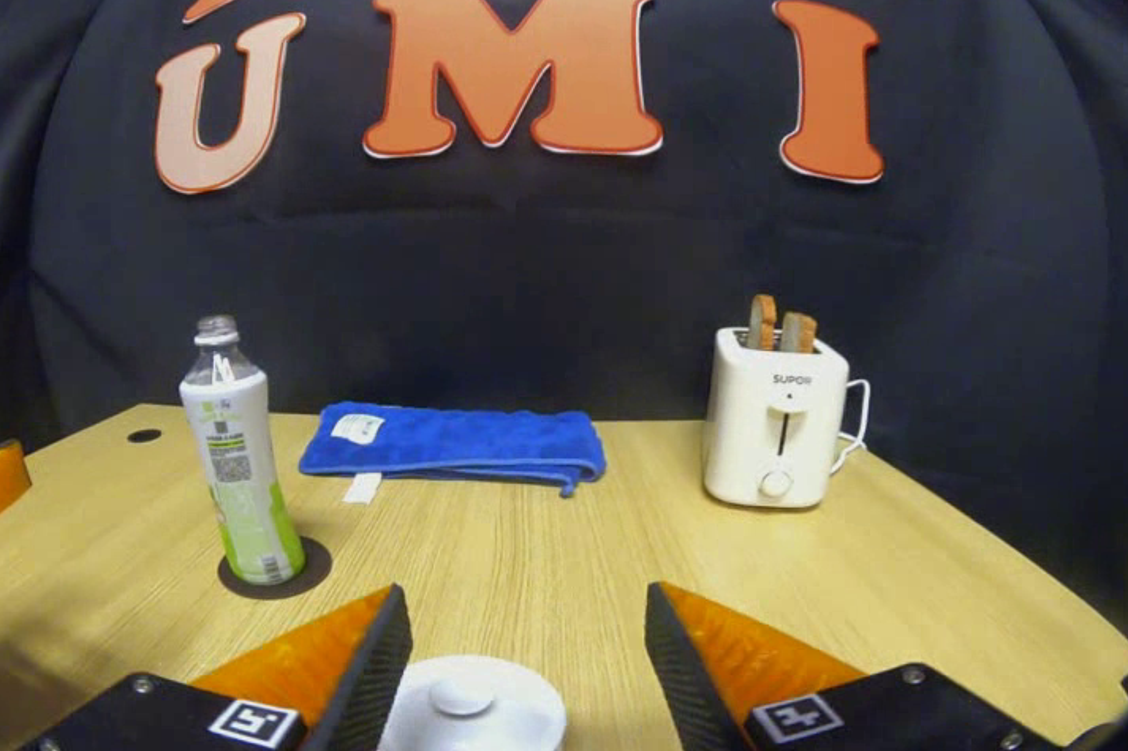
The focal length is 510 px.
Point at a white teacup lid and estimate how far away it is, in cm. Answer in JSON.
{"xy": [469, 726], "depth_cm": 14.4}
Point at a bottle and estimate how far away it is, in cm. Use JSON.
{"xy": [234, 454], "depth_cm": 27.2}
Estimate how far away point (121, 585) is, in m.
0.26
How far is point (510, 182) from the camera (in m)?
0.57
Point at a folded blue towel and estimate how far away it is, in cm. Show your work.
Pixel: (450, 441)
Edge pixels: (308, 442), (605, 456)
Apparent span = sqrt((605 - 308)^2 + (456 - 442)^2) = 297 px
Physical span ≈ 32.6 cm
Distance = focal length * physical span / apparent span = 510 * 32.6 / 297 = 56.0 cm
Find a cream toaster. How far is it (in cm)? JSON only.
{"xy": [777, 422], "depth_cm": 40.8}
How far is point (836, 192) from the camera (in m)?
0.53
